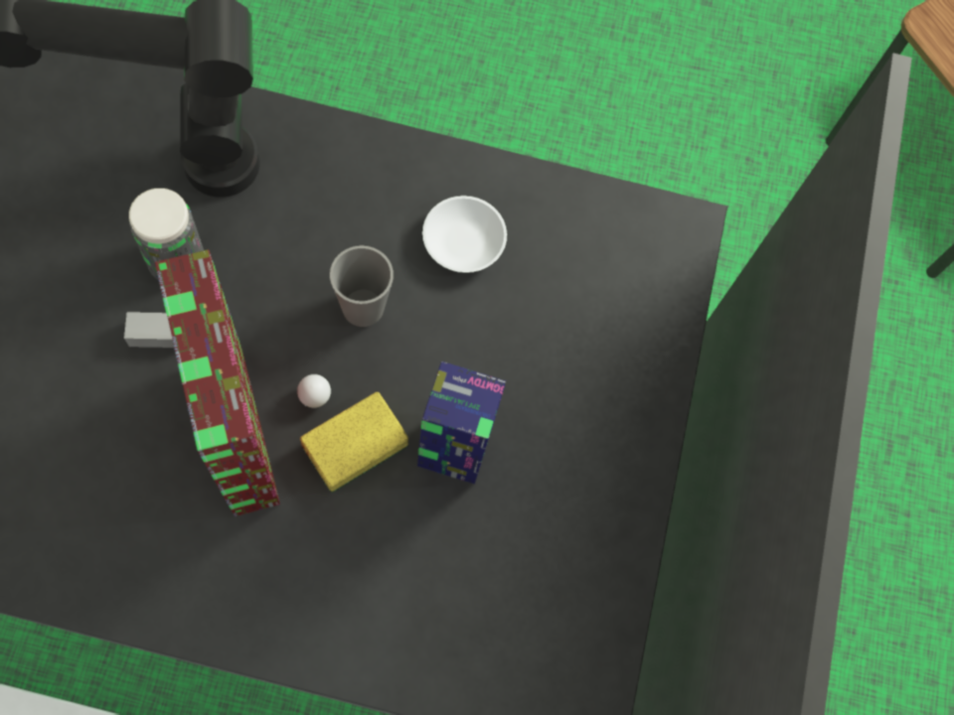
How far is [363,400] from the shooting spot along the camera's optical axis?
1425mm

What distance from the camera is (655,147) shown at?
8.871 feet

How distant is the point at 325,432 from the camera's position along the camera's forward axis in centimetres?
140.8

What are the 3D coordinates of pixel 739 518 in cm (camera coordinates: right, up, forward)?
(31.0, -19.0, 139.6)

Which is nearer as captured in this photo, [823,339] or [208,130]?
[823,339]

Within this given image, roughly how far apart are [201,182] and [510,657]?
705 mm

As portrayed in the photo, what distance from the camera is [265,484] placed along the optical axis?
4.277 feet

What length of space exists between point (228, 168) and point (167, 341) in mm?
239

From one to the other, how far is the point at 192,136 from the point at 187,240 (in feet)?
0.41

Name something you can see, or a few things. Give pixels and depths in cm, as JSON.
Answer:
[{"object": "box", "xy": [217, 382], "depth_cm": 114.4}, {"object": "bowl", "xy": [464, 233], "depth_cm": 154.2}]

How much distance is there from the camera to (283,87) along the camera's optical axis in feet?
8.81

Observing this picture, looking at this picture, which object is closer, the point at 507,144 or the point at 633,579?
the point at 633,579

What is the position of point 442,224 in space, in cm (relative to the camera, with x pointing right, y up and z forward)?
(-4.5, 17.2, 154.0)

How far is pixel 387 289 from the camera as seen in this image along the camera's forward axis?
1.40m

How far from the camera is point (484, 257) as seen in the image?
152.7 centimetres

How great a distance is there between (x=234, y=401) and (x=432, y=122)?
165.4 cm

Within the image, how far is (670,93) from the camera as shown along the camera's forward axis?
275.5cm

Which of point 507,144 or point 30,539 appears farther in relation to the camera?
point 507,144
